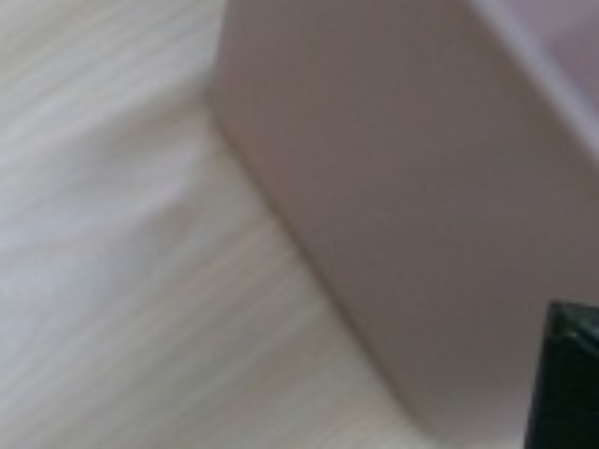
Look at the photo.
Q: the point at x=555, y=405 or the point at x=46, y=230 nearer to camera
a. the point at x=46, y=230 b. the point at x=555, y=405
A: b
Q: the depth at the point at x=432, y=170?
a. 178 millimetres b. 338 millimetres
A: a
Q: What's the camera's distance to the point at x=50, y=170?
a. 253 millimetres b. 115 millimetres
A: a
